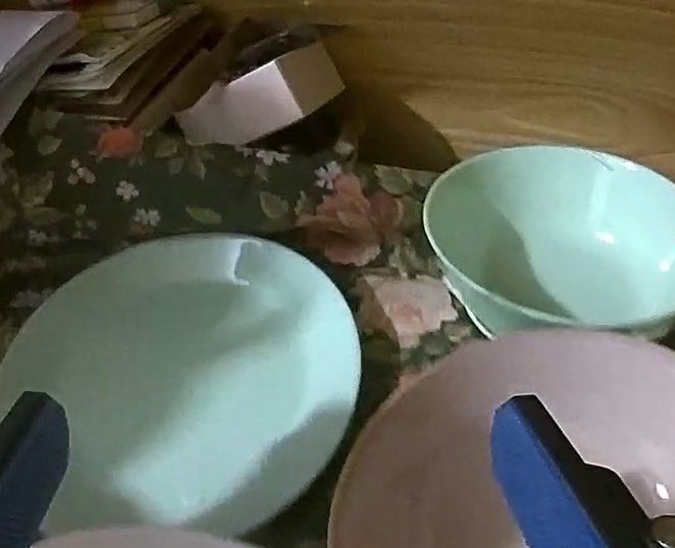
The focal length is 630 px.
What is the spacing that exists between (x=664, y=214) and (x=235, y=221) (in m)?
0.23

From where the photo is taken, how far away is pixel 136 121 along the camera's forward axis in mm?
296

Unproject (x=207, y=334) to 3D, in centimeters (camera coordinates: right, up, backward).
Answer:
(-6.6, -3.1, -31.4)

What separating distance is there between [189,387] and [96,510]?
75mm

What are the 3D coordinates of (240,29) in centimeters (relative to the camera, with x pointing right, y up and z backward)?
(-5.1, 13.2, -31.9)

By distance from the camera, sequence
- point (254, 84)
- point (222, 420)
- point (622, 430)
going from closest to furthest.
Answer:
point (622, 430) → point (222, 420) → point (254, 84)

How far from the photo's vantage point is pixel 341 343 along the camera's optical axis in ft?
0.93

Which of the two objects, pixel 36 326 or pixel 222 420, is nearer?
pixel 222 420

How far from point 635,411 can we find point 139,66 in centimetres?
28.7

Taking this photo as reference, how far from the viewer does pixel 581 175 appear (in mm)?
330

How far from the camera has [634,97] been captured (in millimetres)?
309

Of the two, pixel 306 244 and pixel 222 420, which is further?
pixel 306 244

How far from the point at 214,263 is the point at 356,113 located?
0.401ft

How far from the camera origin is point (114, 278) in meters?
0.34

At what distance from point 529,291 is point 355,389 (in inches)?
4.55

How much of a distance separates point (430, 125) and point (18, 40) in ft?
0.79

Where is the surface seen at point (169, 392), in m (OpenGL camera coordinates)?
(-0.080, -0.058, -0.291)

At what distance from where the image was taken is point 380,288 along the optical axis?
12.76 inches

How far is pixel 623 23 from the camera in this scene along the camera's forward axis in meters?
0.28

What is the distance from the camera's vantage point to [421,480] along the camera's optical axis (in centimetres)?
21.3

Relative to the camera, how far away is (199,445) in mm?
268

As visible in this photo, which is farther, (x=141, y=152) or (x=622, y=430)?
(x=141, y=152)

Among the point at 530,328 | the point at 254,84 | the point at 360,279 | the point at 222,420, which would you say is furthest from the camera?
the point at 360,279
